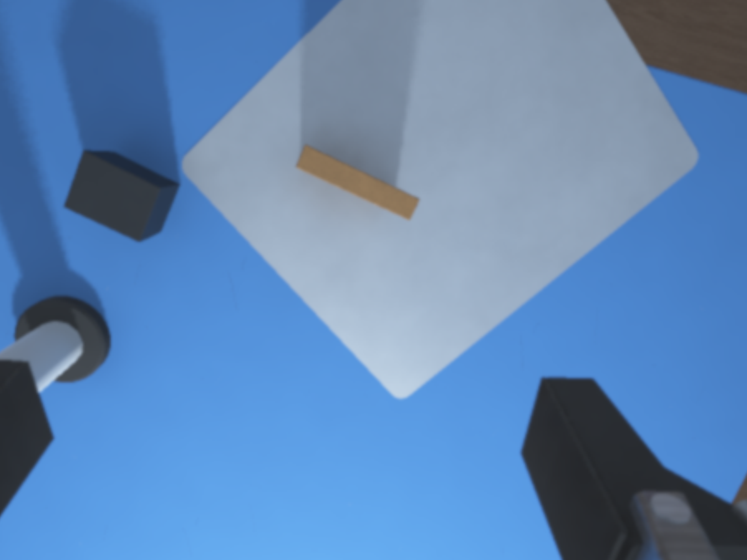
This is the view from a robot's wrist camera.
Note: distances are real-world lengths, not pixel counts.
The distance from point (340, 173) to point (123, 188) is 191 mm.
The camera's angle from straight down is 14 degrees.
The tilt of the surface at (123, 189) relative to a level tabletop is 0 degrees.
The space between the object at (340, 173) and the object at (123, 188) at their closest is 118 mm.
